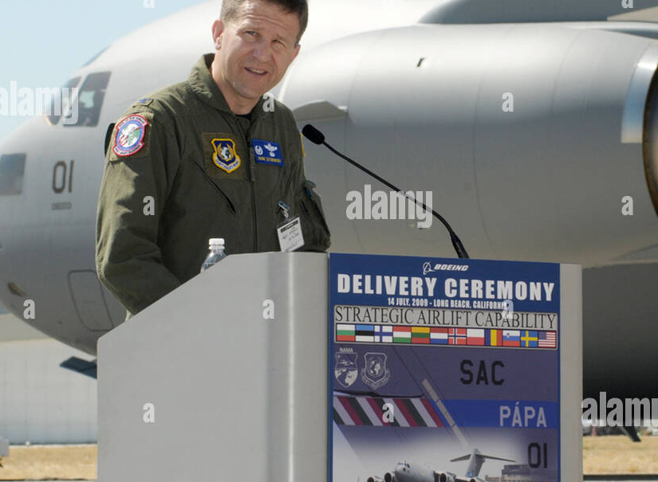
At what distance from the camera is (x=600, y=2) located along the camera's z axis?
13947mm

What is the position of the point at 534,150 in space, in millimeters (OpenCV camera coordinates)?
(1778, -786, 13137)

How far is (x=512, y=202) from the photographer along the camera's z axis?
13.2m

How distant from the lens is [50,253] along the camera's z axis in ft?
57.8

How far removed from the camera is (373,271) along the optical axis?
12.9ft

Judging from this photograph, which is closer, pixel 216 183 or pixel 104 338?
pixel 104 338

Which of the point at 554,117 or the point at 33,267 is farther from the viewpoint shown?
the point at 33,267

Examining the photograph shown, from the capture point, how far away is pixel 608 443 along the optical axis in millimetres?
50506

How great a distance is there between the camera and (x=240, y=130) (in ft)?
16.9

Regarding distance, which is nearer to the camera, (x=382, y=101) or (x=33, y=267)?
(x=382, y=101)

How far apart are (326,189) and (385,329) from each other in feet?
32.8

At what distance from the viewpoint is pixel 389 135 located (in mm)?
13670

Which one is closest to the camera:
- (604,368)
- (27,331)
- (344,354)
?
(344,354)

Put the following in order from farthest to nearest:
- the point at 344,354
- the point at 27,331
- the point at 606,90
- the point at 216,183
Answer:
the point at 27,331, the point at 606,90, the point at 216,183, the point at 344,354

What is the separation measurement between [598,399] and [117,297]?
12255 mm

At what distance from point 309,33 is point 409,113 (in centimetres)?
292

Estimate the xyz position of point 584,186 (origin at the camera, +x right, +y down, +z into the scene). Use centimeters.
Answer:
(219, -47, 1302)

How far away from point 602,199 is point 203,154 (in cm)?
845

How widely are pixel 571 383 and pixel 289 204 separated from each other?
1489mm

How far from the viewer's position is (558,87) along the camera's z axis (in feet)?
43.3

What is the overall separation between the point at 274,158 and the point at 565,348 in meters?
1.47

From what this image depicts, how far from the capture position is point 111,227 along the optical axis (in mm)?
4706

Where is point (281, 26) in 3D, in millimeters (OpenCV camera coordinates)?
(-153, -688, 4905)
